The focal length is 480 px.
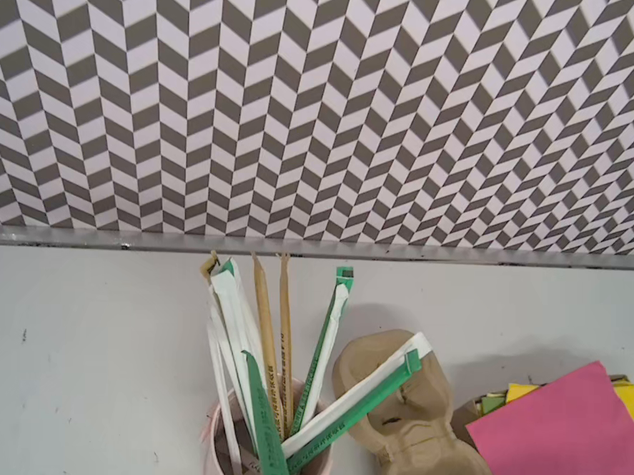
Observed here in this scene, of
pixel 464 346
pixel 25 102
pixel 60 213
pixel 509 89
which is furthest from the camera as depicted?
pixel 464 346

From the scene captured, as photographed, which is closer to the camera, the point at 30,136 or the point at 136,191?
the point at 30,136

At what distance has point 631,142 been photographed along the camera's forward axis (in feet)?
1.888

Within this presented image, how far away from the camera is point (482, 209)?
621mm

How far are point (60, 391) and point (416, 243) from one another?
1.499 ft

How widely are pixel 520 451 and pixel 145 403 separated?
363 mm

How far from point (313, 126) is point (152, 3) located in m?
0.177

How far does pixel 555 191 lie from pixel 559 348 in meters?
0.187

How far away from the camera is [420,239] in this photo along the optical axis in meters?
0.650

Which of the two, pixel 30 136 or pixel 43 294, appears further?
pixel 43 294

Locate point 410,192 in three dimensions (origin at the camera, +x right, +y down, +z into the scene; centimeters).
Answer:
(11.2, -4.7, 57.9)

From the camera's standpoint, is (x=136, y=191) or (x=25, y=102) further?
(x=136, y=191)

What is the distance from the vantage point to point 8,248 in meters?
0.500

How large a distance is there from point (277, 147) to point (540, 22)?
0.842ft

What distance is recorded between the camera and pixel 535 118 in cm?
52.2

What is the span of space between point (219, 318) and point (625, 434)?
0.451 meters

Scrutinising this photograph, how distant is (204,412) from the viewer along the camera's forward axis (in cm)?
45.8

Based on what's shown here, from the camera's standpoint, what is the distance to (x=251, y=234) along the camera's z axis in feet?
1.953

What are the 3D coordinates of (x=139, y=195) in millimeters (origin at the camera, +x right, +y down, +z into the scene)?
(-195, -40, 521)

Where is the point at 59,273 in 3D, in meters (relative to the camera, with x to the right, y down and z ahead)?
(-0.277, 0.040, 0.499)

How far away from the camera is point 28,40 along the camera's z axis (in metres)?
0.383

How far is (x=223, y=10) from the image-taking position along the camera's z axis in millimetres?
388

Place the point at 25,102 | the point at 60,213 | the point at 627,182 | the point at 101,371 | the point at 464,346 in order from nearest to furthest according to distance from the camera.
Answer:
the point at 25,102 → the point at 101,371 → the point at 60,213 → the point at 464,346 → the point at 627,182
